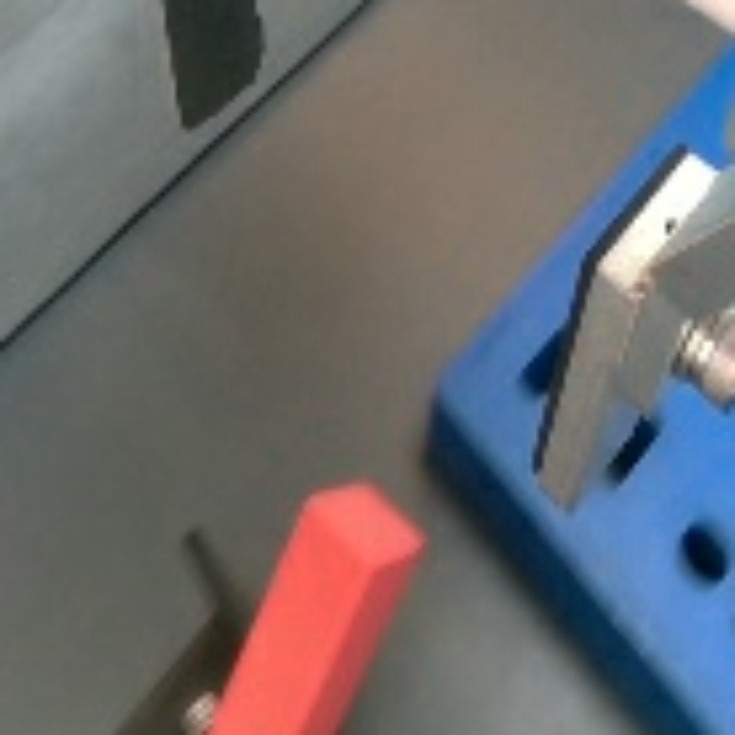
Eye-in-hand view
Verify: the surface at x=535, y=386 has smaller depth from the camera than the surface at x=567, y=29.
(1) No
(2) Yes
(2) Yes
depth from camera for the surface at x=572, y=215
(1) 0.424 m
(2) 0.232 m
(1) 0.424 m
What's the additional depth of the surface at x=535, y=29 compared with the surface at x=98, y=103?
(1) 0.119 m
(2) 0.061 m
(2) 0.061 m
